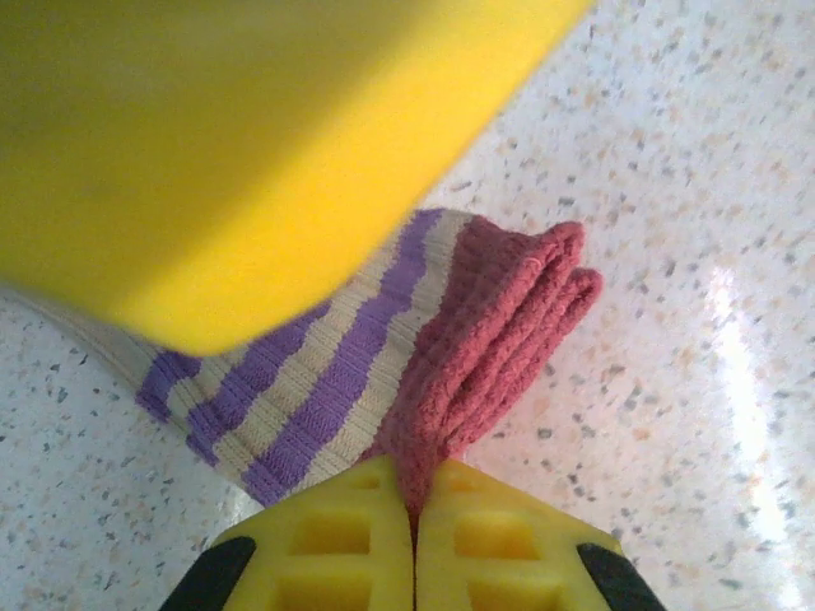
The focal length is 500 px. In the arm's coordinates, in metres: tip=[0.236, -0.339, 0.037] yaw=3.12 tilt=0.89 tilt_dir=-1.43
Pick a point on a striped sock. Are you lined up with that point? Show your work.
Striped sock: pixel (318, 382)
Spot straight below the gripper: (435, 492)
Gap right in the image ≈ -0.026 m
Gap up in the image ≈ 0.024 m
Image right, in the arm's axes = (cos(yaw), sin(yaw)) = (cos(3.12), sin(3.12)) = (-1.000, 0.022)
Image up, in the arm's axes = (-sin(yaw), cos(yaw)) = (-0.022, -1.000)
Move = gap right * image right + gap up * image up = -0.026 * (-1.000, 0.022) + 0.024 * (-0.022, -1.000) = (0.025, -0.025) m
Target = tip + move = (0.236, -0.339) + (0.025, -0.025) = (0.261, -0.364) m
Distance to move = sqrt(0.025^2 + (-0.025)^2) = 0.035 m
Lined up (within 0.02 m)? 0.035 >= 0.02, so no
